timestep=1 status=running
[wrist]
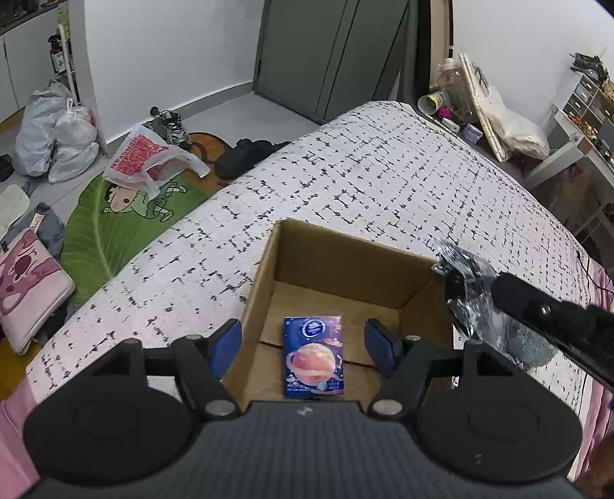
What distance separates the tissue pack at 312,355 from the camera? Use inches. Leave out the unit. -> 8.9
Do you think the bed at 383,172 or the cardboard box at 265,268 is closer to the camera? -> cardboard box
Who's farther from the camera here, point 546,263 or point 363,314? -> point 546,263
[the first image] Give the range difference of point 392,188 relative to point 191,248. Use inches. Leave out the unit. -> 4.7
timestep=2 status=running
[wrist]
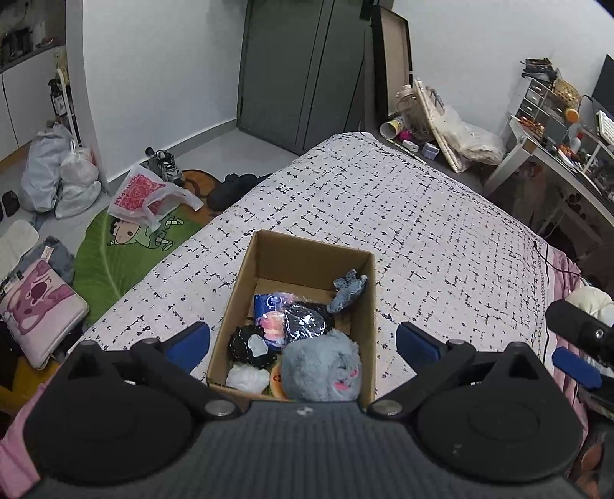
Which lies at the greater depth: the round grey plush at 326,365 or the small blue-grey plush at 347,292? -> small blue-grey plush
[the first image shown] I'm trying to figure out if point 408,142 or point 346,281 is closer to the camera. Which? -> point 346,281
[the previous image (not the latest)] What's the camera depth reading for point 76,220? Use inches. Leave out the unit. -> 30.2
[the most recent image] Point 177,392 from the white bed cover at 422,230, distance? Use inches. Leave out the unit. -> 21.9
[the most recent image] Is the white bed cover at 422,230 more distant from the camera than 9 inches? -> Yes.
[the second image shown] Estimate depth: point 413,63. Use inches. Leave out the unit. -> 36.7
